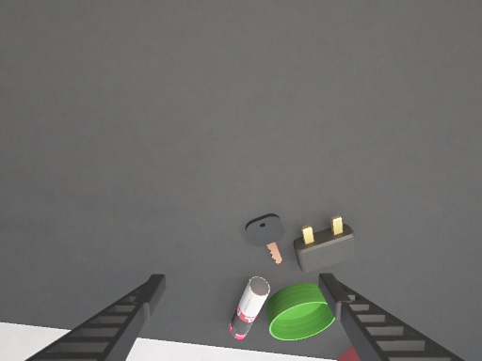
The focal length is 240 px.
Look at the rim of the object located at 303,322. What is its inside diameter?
6.0 centimetres
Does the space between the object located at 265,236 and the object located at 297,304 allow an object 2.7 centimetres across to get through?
yes
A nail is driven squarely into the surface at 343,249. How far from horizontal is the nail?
90 deg
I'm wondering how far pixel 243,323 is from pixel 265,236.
9.1 centimetres
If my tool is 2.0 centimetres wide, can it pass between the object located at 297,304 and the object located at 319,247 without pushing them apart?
yes
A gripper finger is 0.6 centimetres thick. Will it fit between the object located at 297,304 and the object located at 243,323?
yes
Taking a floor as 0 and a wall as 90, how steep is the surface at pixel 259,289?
89 deg
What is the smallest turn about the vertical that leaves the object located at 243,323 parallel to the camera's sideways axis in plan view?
74 deg
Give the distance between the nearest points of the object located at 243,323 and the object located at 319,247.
3.0 centimetres
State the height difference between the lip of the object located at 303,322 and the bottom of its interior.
1.8 centimetres
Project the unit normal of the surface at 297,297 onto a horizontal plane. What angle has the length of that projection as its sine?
85 deg
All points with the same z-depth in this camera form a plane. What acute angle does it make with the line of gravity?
57 deg
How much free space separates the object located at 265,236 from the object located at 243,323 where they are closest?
2.0 centimetres
